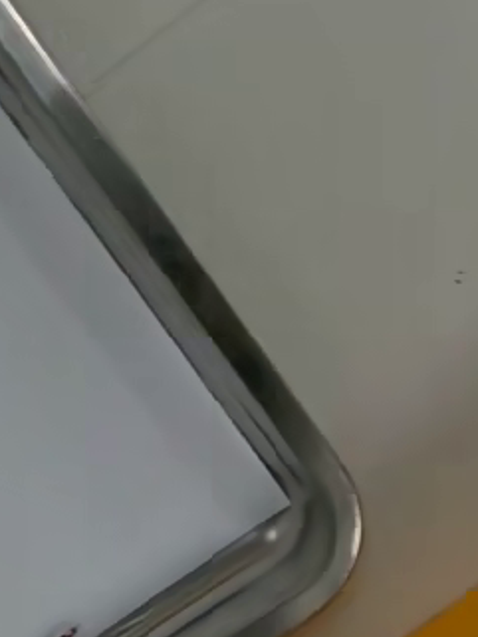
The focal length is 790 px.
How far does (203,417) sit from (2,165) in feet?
0.39

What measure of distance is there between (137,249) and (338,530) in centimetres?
12.1

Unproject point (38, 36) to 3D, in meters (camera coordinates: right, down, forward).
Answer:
(-0.073, -0.103, 0.283)

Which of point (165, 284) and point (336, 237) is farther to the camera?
point (336, 237)

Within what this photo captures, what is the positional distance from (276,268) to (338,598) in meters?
0.13

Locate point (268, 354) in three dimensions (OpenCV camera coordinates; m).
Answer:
(0.011, 0.014, 0.298)

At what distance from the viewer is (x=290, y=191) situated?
0.968ft

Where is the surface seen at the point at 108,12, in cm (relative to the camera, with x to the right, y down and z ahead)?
(-4.8, -11.2, 28.5)

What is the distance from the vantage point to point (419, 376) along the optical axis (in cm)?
30.3

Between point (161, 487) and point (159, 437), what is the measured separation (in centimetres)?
1.9

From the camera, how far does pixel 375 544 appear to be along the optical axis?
306 mm

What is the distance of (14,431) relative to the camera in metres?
0.29

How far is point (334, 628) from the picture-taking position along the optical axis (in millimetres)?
306

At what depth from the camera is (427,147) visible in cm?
29.9

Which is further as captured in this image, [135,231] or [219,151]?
[219,151]

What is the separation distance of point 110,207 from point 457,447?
159 mm

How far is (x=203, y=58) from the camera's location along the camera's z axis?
11.39 inches

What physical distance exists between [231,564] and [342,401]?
76 millimetres

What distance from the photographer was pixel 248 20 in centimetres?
29.0

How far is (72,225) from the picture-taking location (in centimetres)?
28.7

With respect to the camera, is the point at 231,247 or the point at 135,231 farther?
the point at 231,247
